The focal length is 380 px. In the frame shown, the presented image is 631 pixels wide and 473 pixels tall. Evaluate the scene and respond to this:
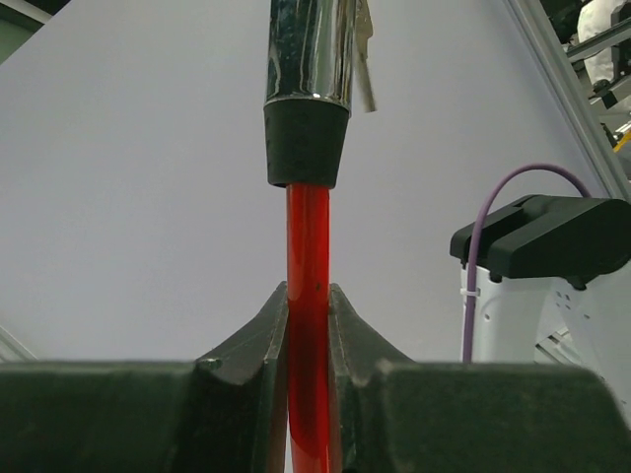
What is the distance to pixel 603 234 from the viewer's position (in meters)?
0.31

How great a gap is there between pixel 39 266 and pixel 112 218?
0.16 m

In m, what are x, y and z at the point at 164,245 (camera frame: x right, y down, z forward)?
(-0.262, 0.006, 0.650)

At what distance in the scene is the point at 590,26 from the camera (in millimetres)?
1439

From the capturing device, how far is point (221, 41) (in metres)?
0.57

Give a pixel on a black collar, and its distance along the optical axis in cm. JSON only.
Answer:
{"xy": [307, 143], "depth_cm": 10.1}

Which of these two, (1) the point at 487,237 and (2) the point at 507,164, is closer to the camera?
(1) the point at 487,237

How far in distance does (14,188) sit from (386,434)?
0.77 meters

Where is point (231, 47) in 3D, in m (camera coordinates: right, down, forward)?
(-0.130, -0.292, 0.570)

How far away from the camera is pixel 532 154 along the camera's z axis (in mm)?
634

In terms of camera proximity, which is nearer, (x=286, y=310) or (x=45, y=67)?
(x=286, y=310)

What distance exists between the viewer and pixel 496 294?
328 millimetres

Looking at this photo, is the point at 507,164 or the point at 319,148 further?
the point at 507,164

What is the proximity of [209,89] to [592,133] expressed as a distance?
612 mm

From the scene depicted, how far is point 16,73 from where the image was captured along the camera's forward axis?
1.876 ft

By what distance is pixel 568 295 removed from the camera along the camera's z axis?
35.6cm

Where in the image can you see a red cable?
(308, 256)

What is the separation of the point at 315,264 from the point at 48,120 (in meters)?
0.67

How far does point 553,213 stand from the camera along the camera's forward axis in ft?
1.06
